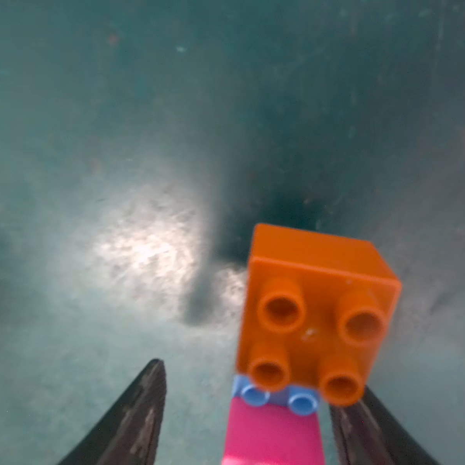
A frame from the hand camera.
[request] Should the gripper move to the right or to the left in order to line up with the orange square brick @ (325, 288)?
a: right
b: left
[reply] a
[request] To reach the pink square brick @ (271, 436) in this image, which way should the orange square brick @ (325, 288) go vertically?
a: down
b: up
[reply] a
